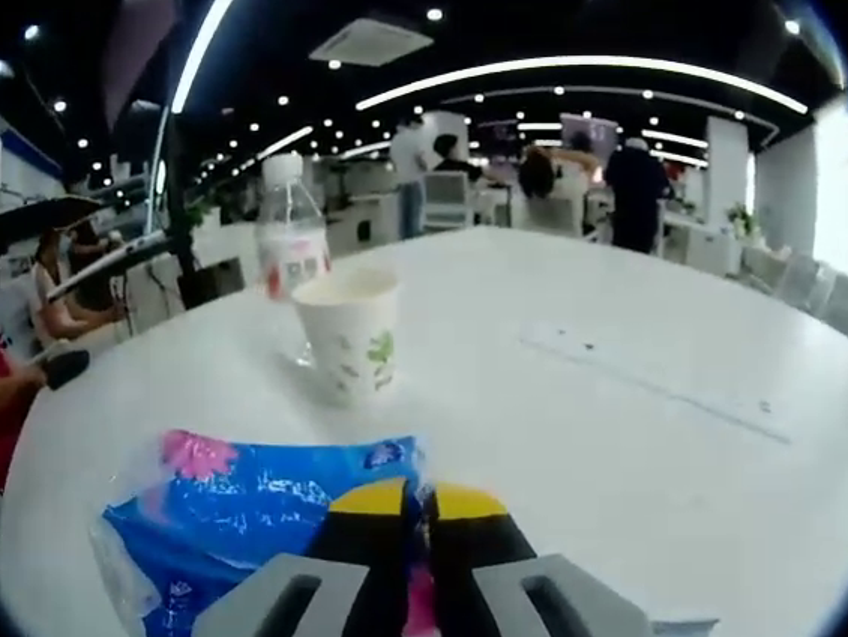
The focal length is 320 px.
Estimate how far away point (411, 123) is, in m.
2.963
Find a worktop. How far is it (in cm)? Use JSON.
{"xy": [652, 440], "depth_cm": 15.6}
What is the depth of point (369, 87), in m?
3.535
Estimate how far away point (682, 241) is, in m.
1.916
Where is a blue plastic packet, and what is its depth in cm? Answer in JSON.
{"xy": [254, 514], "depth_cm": 10.2}
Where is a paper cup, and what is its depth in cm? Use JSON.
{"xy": [347, 334], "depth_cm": 18.0}
